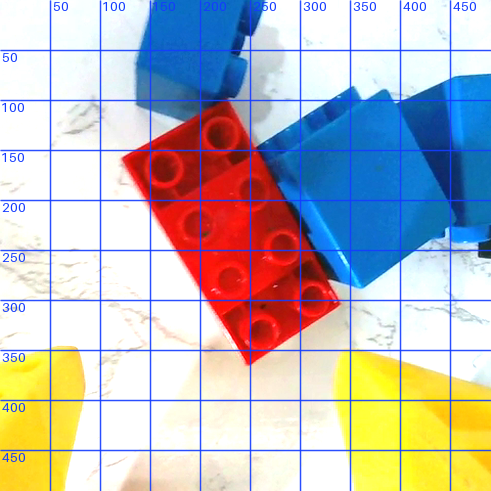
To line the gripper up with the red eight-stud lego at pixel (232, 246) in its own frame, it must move 2.2 cm up.
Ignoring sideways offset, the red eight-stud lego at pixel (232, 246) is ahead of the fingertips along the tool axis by 2.1 cm.
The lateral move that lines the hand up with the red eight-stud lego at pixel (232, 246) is 0.6 cm to the right.
